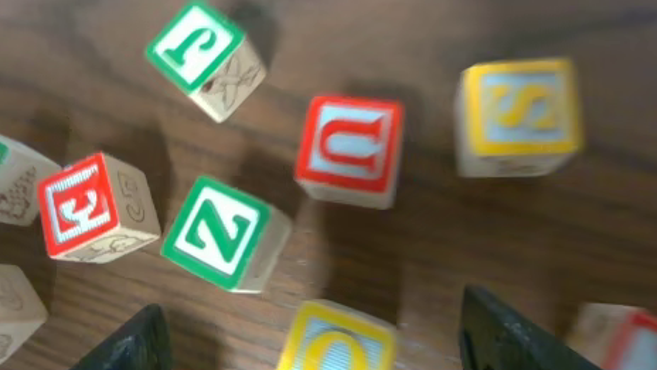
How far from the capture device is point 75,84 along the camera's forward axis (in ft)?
0.67

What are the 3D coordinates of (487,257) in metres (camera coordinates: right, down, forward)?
(0.055, 0.025, 0.162)

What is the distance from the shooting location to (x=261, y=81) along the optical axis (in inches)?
7.47

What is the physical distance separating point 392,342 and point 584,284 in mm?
71

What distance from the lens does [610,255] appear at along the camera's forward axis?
6.17 inches

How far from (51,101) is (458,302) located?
19.5 centimetres

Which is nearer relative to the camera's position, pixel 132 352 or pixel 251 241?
pixel 132 352

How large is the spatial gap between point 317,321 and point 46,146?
0.15 m

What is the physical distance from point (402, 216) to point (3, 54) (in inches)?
8.23

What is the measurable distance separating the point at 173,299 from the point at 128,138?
0.238 feet

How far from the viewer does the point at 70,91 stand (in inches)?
8.05

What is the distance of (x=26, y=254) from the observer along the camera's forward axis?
18.8 centimetres

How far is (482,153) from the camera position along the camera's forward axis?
0.14 metres

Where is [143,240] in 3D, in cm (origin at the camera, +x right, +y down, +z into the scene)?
(-7.2, 2.1, 17.5)

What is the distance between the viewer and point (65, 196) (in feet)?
0.52

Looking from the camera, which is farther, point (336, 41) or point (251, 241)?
point (336, 41)

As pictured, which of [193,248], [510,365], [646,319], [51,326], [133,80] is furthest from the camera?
[133,80]

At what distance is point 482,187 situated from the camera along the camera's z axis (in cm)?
16.8

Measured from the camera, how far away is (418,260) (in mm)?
165

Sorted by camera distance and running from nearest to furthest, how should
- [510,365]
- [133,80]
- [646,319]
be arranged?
[510,365] → [646,319] → [133,80]

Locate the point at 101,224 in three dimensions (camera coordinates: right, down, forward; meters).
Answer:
(-0.078, 0.014, 0.153)

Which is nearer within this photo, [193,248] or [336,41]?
[193,248]

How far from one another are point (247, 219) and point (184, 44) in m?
0.07
